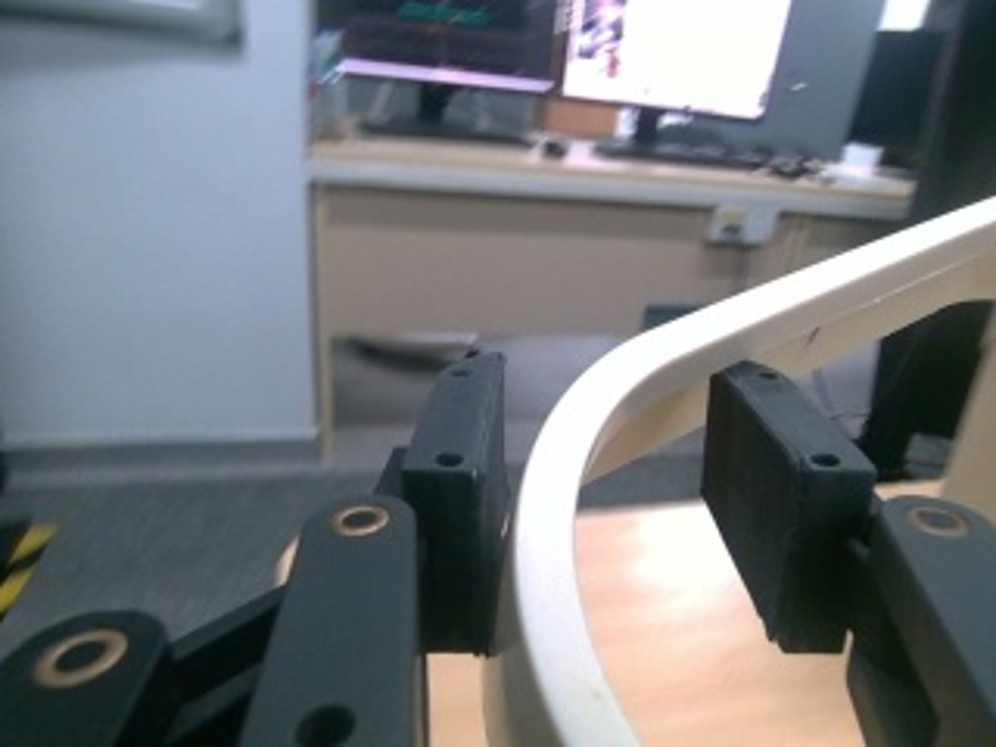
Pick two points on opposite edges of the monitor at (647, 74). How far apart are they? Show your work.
Real size: about 58.5 cm
Endpoints: (564, 74), (773, 74)
Size in pixels = 773 - 564 = 209 px
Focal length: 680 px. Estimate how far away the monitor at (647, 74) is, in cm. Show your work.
Distance = focal length * real size / size in pixels = 680 * 58.5 / 209 = 190.3 cm
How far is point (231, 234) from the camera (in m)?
1.351
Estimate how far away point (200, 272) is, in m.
1.367
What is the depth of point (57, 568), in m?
1.236
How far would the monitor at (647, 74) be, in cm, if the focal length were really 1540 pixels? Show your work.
Distance = focal length * real size / size in pixels = 1540 * 58.5 / 209 = 431.1 cm
